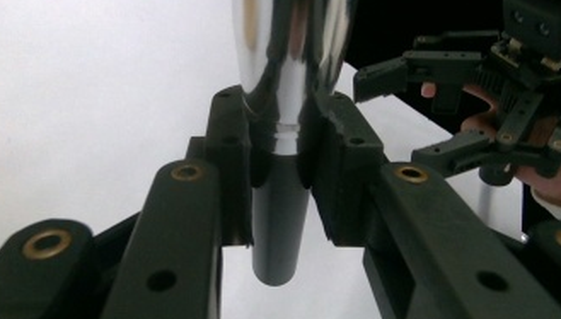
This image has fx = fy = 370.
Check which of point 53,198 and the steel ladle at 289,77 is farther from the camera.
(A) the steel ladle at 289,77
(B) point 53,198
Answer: B
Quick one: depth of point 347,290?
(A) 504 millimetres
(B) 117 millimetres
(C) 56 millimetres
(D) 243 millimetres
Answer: D
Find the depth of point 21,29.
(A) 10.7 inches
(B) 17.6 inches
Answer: A
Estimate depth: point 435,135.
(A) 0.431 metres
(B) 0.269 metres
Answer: A
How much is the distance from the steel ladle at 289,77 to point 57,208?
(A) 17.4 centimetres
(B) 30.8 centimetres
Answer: A
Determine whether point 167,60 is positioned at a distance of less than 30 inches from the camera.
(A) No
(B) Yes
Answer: B
